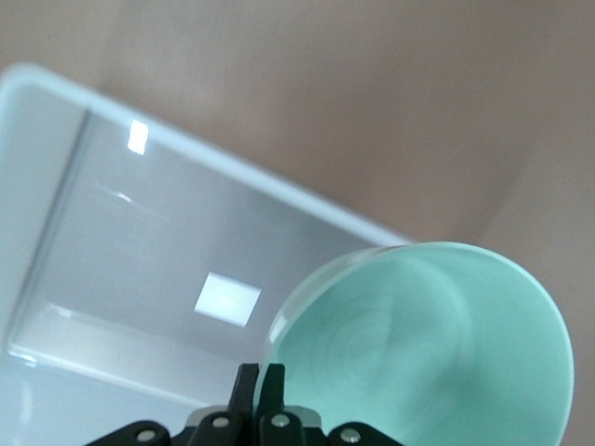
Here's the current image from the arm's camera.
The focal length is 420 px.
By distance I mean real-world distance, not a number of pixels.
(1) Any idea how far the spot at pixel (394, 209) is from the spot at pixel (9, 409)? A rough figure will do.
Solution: about 330 mm
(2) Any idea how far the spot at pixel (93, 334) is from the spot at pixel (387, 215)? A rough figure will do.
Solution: about 261 mm
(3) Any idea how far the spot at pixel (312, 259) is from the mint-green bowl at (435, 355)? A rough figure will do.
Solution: about 166 mm
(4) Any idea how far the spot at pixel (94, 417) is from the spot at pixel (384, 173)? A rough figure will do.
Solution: about 302 mm
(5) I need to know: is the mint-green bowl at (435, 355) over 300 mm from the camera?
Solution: no
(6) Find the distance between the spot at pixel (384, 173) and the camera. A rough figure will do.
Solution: about 339 mm
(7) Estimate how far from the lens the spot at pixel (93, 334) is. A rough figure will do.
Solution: about 338 mm
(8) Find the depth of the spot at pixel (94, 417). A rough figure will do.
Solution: about 326 mm
